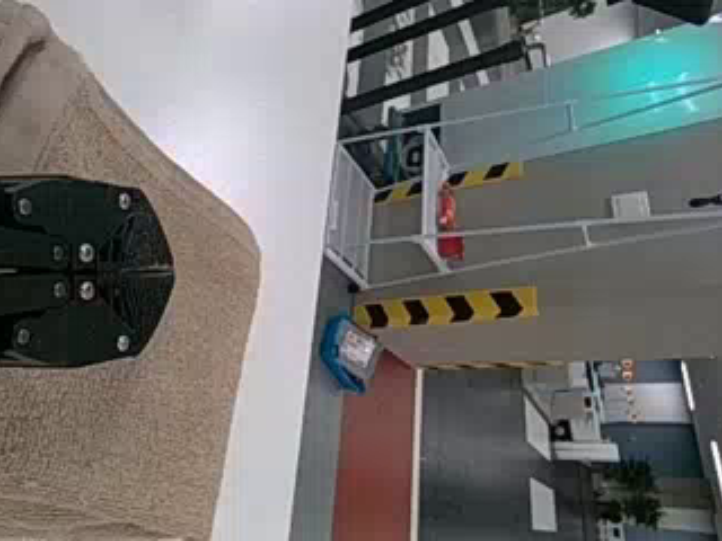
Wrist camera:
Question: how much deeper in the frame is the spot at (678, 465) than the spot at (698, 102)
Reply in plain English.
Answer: The extra depth of the spot at (678, 465) over the spot at (698, 102) is 31.6 feet.

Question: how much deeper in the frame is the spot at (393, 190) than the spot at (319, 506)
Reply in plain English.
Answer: The extra depth of the spot at (393, 190) over the spot at (319, 506) is 1.9 feet.

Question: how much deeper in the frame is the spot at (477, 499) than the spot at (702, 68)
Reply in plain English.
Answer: The extra depth of the spot at (477, 499) over the spot at (702, 68) is 5.9 feet.

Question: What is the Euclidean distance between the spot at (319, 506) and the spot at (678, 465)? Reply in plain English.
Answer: The actual distance between the spot at (319, 506) and the spot at (678, 465) is close to 41.7 feet.

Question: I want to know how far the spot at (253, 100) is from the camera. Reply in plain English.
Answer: The spot at (253, 100) is at a depth of 1.3 feet.

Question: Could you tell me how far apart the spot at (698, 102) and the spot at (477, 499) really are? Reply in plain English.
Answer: The distance from the spot at (698, 102) to the spot at (477, 499) is 10.1 feet.

